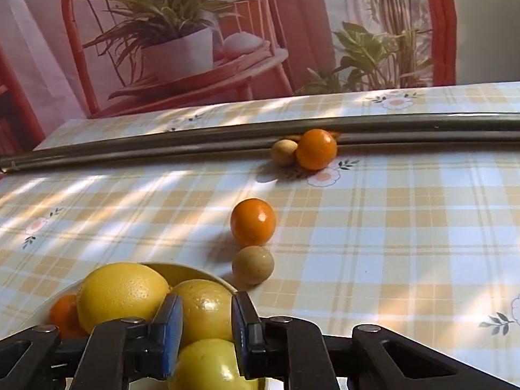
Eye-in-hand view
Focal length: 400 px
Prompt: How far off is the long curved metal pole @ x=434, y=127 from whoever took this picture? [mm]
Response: 317 mm

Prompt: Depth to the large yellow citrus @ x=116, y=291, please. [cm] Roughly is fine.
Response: 23 cm

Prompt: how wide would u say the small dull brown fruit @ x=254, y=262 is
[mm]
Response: 28 mm

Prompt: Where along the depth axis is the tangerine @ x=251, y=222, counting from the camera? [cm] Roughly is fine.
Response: 29 cm

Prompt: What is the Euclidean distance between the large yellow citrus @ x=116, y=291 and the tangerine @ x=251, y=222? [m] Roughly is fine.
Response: 0.11 m

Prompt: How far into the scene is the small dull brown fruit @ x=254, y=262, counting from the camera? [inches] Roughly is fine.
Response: 10 in

